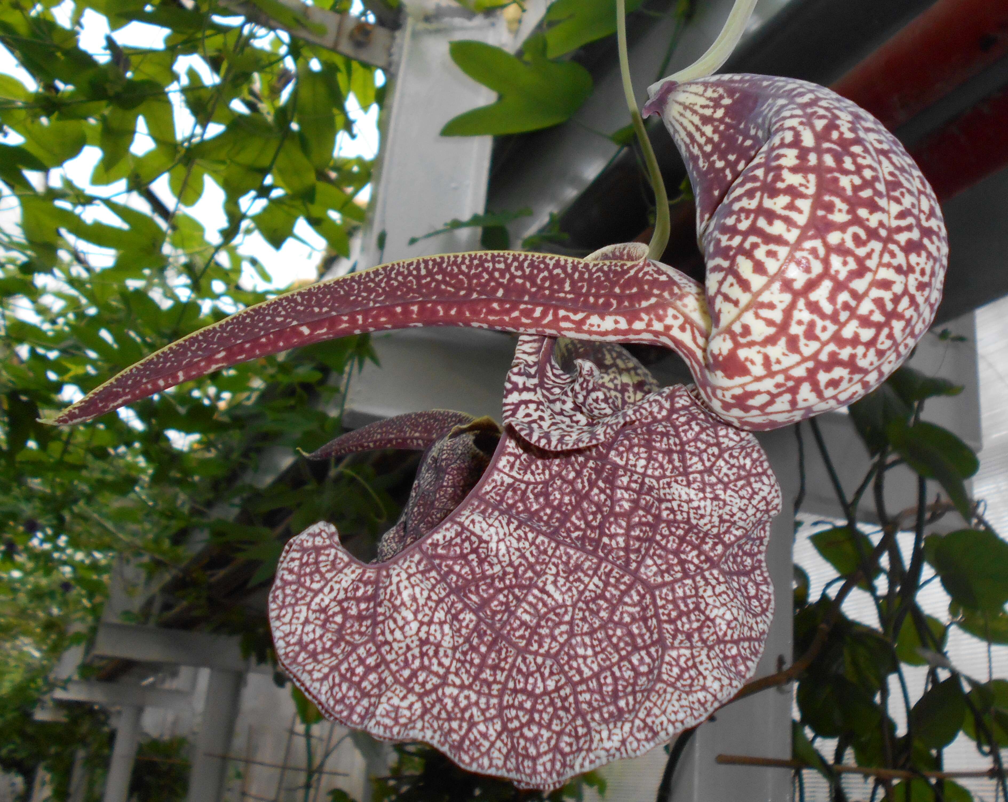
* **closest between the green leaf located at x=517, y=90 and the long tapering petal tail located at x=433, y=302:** The long tapering petal tail.
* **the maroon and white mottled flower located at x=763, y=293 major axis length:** 173 mm.
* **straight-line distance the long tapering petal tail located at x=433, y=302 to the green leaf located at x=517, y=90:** 207 mm.
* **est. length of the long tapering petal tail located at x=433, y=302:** 129 mm.
